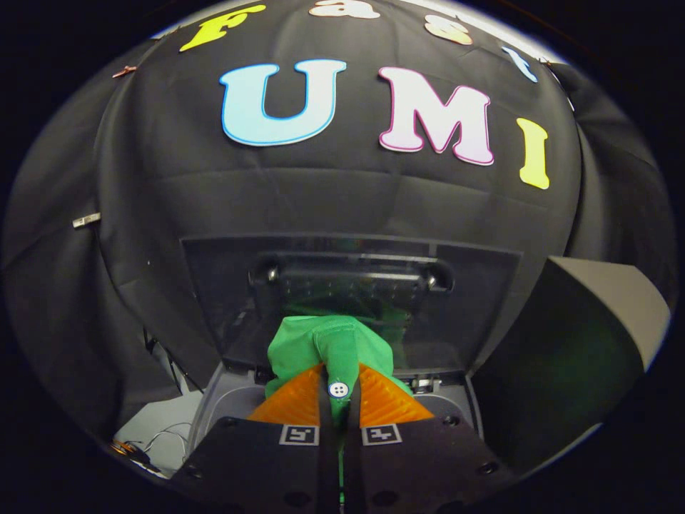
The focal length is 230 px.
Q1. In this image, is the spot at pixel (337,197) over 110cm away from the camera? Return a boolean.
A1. false

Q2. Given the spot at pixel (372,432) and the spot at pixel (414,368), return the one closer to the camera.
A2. Between the spot at pixel (372,432) and the spot at pixel (414,368), the one that comes first in depth is the spot at pixel (372,432).

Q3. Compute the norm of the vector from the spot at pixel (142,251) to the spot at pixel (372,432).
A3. From the spot at pixel (142,251) to the spot at pixel (372,432) it is 82.9cm.

